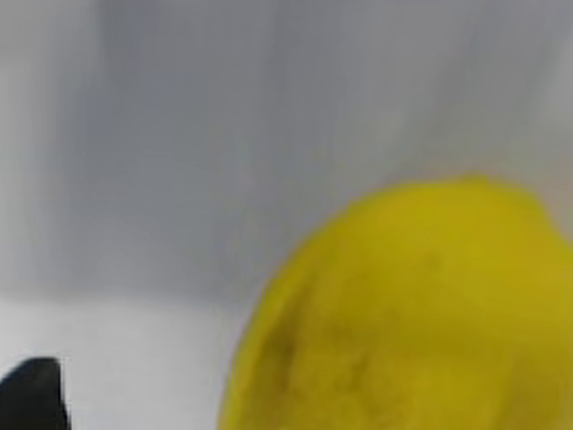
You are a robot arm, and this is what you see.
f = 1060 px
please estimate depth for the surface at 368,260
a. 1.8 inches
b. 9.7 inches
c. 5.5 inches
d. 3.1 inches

c.

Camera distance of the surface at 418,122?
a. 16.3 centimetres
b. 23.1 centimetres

a.

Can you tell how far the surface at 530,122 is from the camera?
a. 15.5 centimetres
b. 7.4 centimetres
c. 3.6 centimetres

a.

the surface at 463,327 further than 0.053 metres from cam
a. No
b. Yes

b.

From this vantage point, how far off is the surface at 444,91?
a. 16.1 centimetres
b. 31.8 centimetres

a.

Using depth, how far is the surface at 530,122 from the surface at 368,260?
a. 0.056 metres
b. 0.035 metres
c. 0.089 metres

b.

